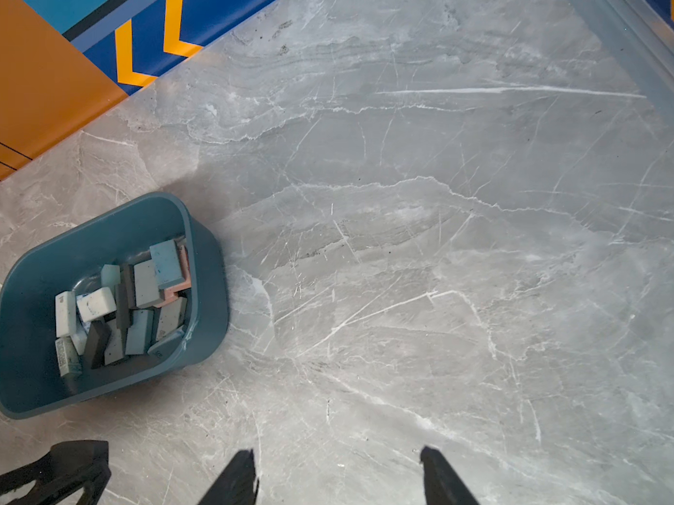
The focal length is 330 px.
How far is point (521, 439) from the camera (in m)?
0.24
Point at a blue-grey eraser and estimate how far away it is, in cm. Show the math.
Location: (169, 274)
Edges: (160, 242), (172, 285)
Apparent size = √((172 − 160)² + (285 − 242)²) = 45 px
Actual size ≈ 4.6 cm
Depth = focal length × actual size ÷ apparent size = 330 × 4.6 ÷ 45 = 33.7 cm
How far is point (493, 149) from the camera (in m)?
0.30
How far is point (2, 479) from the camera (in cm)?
19.9
